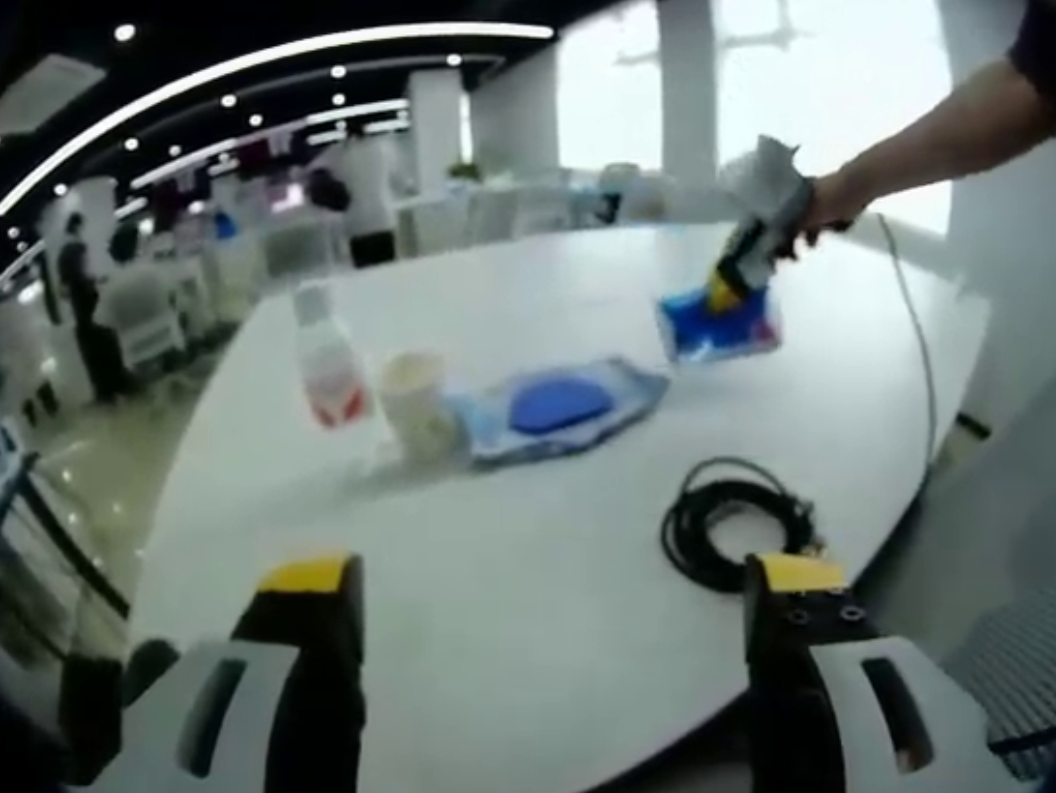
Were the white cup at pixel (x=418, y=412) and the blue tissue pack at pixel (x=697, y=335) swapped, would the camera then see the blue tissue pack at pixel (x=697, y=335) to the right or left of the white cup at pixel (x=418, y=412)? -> left
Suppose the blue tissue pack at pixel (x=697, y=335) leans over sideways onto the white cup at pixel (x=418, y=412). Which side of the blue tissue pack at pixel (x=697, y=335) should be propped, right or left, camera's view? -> left
